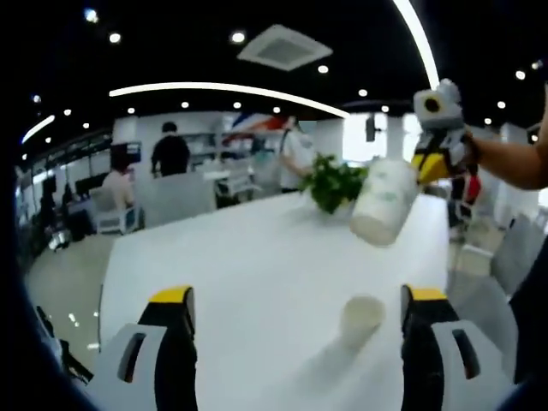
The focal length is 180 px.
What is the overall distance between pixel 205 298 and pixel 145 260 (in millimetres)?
357

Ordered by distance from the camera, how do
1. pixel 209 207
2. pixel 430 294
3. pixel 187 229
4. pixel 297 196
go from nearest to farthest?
pixel 430 294 → pixel 187 229 → pixel 209 207 → pixel 297 196

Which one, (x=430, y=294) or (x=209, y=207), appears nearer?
(x=430, y=294)

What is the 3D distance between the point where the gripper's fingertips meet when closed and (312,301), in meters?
0.335

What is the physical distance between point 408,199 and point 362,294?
35.1cm

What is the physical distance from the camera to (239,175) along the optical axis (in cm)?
289.4

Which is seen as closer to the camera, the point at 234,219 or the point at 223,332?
the point at 223,332

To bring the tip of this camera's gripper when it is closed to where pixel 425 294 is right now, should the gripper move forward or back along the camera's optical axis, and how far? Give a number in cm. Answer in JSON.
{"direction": "back", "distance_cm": 4.9}

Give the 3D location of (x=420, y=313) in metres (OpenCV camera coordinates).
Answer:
(0.064, 0.051, 0.062)

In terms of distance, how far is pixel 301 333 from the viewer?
0.315 meters

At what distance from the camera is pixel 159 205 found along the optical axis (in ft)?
2.832

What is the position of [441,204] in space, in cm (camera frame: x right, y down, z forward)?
(132.3, -5.4, 121.7)

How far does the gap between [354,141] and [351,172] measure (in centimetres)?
531.0

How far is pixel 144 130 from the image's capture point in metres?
3.184

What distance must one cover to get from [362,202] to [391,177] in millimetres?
41

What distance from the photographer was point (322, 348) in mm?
275

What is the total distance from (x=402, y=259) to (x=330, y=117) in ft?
20.992

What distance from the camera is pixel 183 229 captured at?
31.97 inches

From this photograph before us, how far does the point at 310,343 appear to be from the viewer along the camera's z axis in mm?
289

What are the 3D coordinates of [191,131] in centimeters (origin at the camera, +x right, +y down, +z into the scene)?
(-276.1, -216.4, 411.8)

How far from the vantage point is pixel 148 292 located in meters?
0.369

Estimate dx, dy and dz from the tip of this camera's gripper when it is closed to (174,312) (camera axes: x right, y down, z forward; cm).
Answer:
(-5.8, 0.1, -5.6)

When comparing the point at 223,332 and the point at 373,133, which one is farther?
the point at 373,133

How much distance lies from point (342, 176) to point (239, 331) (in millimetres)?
706

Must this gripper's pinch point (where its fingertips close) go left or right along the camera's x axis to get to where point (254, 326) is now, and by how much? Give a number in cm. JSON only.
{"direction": "left", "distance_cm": 7.7}

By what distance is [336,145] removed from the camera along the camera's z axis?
5.895m

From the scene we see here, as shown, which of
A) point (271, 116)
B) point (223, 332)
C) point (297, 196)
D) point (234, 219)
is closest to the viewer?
point (223, 332)
